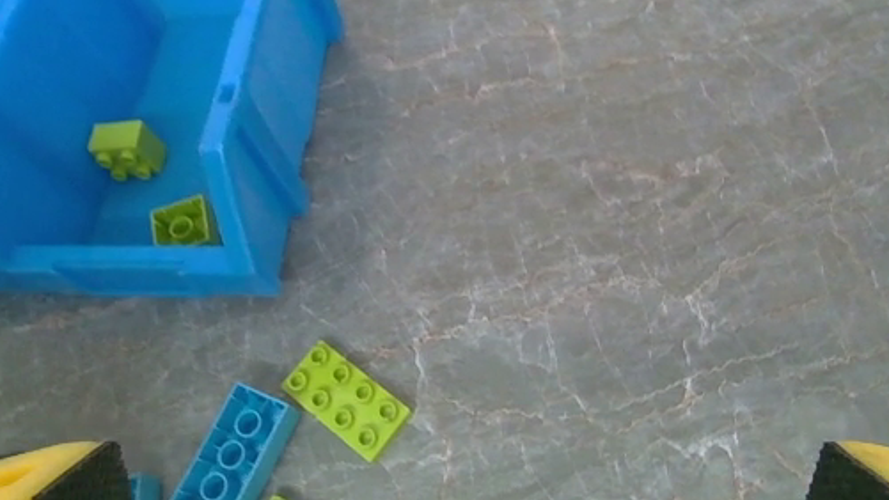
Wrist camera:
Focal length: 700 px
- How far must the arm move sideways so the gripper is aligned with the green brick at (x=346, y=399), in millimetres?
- Left by 60 millimeters.
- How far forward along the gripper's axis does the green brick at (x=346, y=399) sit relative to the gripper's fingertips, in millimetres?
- About 207 millimeters.
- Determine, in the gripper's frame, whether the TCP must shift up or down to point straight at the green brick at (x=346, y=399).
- Down.
